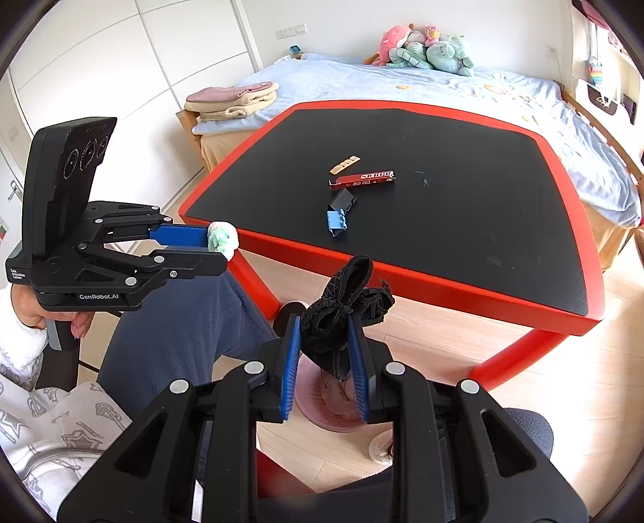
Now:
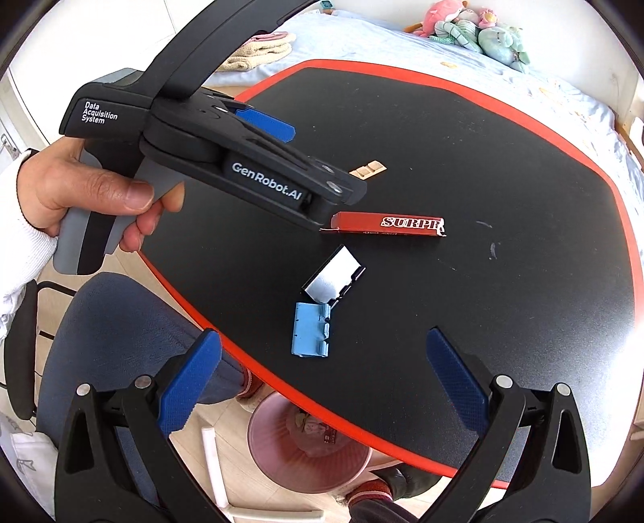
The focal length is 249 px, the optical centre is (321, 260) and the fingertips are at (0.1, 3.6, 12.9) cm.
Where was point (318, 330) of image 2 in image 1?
[340, 219]
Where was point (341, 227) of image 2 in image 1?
[341, 182]
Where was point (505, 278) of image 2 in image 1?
[436, 192]
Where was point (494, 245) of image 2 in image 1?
[426, 179]
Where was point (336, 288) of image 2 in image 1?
[345, 205]
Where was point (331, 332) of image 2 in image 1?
[346, 222]
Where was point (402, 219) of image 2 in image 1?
[371, 174]
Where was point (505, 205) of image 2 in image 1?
[434, 162]
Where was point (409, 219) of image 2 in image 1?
[374, 173]
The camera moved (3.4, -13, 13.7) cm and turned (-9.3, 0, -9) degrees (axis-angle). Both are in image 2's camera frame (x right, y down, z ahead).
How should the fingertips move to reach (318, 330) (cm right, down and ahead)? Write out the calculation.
Match in image 1: (340, 219)
Lens distortion: small
With the camera's turn undone = (340, 219) rotated by (9.3, 0, 9) degrees = (350, 180)
Disparity in y = 180 - 330 = -150 px
Pixels from centre = 180 - 260 = -80 px
Depth = (focal length * move down - pixels from centre * move ahead) / disparity = (249 * (-13) - (-80) * 13.7) / (-150) = (-3237 - (-1096)) / (-150) = -2141 / (-150) = 14.3 cm
Right of the camera = (x - centre x) * depth / focal length = (318 - 321) * 14.3 / 249 = -0.2 cm
Down from the camera = (y - centre y) * depth / focal length = (330 - 260) * 14.3 / 249 = 4.0 cm
From the fingertips = (right, down, depth) - fingertips = (-0.2, 4.0, 14.3) - (0.1, 3.6, 12.9) = (-0.3, 0.4, 1.4) cm
Between the fingers? maybe
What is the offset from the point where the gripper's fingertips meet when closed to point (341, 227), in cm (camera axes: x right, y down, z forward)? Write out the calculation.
Match in image 1: (341, 182)
Lens distortion: small
With the camera's turn undone = (341, 182) rotated by (9.3, 0, 9) degrees = (358, 139)
Disparity in y = 139 - 227 = -88 px
Pixels from centre = 139 - 260 = -121 px
Depth = (focal length * move down - pixels from centre * move ahead) / disparity = (249 * (-13) - (-121) * 13.7) / (-88) = (-3237 - (-1657.7)) / (-88) = -1579.3 / (-88) = 17.9 cm
Right of the camera = (x - centre x) * depth / focal length = (341 - 321) * 17.9 / 249 = 1.4 cm
Down from the camera = (y - centre y) * depth / focal length = (227 - 260) * 17.9 / 249 = -2.4 cm
From the fingertips = (right, down, depth) - fingertips = (1.4, -2.4, 17.9) - (0.1, 3.6, 12.9) = (1.3, -6.0, 5.0) cm
Between the fingers? no
